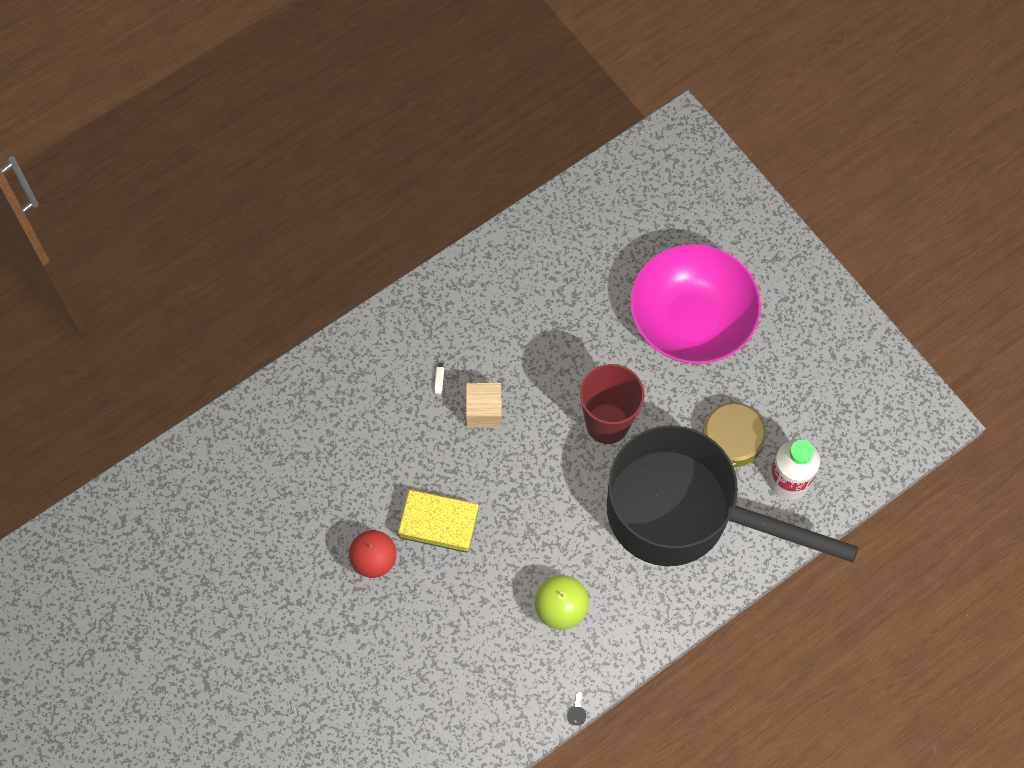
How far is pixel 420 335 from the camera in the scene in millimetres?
2605

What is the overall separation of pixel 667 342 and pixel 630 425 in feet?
0.53

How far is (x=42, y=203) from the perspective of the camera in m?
3.57

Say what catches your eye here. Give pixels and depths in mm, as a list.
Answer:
- sponge [438,521]: 2477 mm
- block [483,405]: 2516 mm

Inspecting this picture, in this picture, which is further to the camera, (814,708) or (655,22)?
(655,22)

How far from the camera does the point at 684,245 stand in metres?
2.60

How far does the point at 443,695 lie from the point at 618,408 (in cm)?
46.6

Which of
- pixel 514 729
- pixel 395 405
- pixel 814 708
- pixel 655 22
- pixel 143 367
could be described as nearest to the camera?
pixel 514 729

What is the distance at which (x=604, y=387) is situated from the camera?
8.262 feet

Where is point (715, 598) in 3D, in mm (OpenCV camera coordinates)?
(272, 287, 2468)

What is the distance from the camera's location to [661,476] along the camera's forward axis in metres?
2.53

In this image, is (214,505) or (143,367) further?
(143,367)

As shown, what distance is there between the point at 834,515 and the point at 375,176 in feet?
4.65

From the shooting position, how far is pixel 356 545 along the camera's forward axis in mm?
2437

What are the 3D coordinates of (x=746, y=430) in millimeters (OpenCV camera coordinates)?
(320, 63, 2519)

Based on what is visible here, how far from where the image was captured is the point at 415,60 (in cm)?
368.9

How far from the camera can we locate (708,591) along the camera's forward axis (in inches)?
97.31

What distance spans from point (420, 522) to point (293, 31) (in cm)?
155.8
